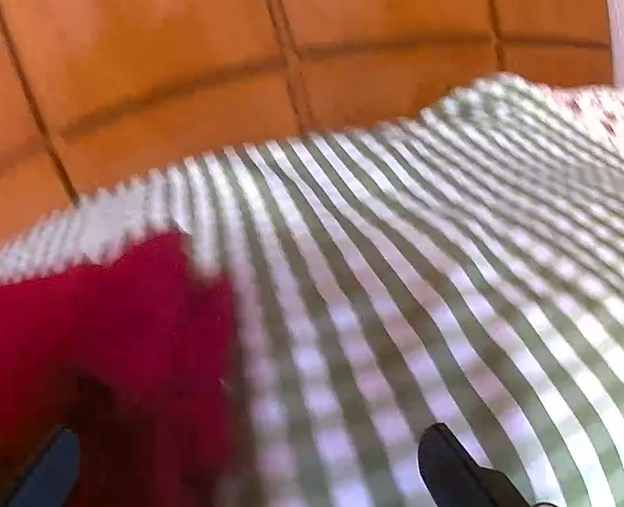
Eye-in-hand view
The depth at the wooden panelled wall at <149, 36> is 50.6cm.
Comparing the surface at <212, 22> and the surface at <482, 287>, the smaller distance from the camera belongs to the surface at <482, 287>.
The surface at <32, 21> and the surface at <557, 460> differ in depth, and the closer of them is the surface at <557, 460>.
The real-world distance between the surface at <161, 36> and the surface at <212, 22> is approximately 7.6cm.
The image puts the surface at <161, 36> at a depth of 51.1cm.
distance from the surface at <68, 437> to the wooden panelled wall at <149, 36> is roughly 58.2cm
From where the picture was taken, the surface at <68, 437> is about 8.6cm away.
